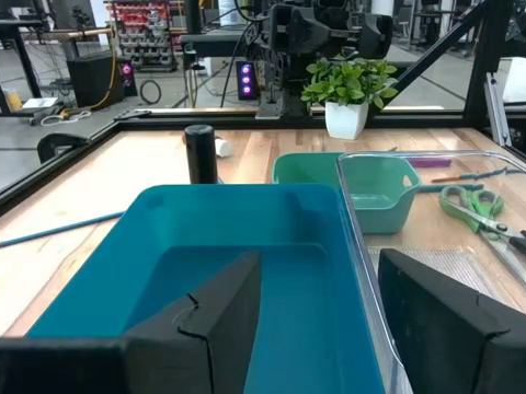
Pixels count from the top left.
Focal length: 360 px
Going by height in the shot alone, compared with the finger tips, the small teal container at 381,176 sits higher.
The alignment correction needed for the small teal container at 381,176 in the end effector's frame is 105 mm right and 69 mm down.
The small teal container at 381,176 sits 356 mm from the gripper's fingertips.
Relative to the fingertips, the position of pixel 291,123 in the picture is higher.
